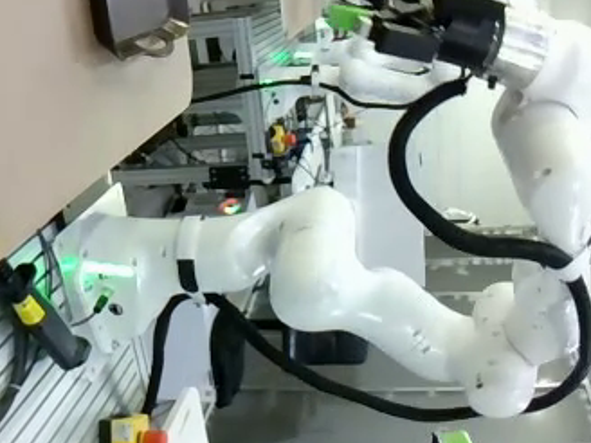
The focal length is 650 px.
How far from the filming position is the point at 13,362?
28.03 inches

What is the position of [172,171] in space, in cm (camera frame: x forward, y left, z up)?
(232.3, 44.3, 18.0)

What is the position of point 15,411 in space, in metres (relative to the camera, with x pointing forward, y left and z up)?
(0.719, 0.335, -0.233)

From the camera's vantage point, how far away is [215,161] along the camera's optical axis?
242.0 cm

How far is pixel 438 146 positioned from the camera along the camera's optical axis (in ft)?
14.566

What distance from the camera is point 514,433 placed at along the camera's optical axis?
351.1 cm

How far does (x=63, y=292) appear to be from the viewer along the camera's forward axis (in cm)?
79.0

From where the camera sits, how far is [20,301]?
660mm

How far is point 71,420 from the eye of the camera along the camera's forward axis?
848 mm

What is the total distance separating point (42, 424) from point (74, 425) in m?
0.091

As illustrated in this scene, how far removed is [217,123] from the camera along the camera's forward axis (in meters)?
2.381

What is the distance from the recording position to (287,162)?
2484mm

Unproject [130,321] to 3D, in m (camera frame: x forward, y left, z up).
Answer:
(0.863, 0.223, -0.137)
